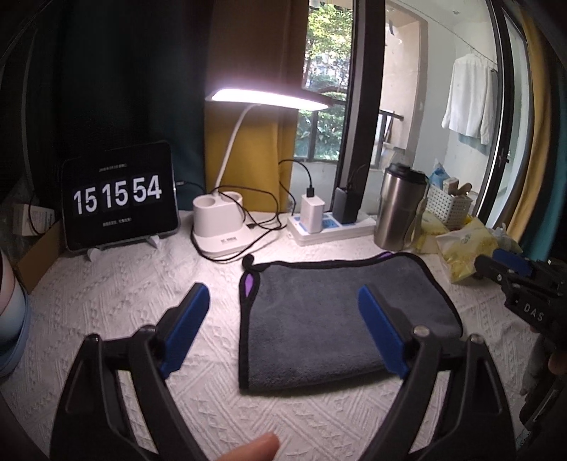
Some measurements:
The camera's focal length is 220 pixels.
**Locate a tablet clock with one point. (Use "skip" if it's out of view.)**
(119, 202)

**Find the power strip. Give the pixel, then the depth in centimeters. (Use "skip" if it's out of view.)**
(330, 223), 42.4 cm

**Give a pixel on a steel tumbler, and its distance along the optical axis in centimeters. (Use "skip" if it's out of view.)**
(399, 213), 35.4 cm

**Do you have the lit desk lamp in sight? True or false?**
true

